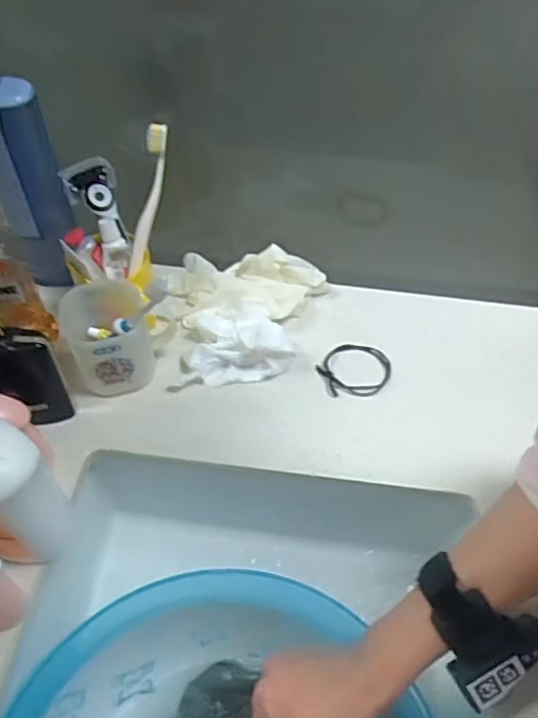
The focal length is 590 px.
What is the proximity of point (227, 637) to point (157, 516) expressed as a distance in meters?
0.149

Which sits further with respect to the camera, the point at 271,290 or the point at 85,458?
the point at 271,290

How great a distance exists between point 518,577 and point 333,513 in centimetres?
27.2

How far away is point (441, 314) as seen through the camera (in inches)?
24.78

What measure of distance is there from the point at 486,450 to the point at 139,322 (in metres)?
0.330

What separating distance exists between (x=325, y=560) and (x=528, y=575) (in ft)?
0.936

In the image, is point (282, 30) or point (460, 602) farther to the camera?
point (282, 30)

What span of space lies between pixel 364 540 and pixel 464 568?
24.4cm

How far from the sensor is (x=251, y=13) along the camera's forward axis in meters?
1.131

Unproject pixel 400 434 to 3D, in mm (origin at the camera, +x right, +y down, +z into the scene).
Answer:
(121, 70, 539)

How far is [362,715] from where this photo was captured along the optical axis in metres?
0.370

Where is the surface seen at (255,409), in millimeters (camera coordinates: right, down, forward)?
(-12, 47, 549)

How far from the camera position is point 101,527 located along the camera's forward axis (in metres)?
0.603

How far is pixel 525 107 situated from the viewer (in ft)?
3.142

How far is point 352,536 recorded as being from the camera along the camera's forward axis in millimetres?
602

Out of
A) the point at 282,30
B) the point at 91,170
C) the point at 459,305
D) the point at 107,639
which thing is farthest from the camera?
the point at 282,30

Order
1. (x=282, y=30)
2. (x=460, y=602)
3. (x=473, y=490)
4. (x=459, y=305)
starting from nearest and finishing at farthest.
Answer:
(x=460, y=602) < (x=473, y=490) < (x=459, y=305) < (x=282, y=30)

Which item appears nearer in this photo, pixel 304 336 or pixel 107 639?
pixel 107 639

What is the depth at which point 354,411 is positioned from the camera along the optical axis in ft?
1.799

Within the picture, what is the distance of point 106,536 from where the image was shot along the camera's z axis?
1.982 feet

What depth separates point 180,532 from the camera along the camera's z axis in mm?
615

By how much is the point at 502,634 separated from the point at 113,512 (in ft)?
1.267

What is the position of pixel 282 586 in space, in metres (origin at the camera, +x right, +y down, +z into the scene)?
(0.011, 0.183, 0.473)
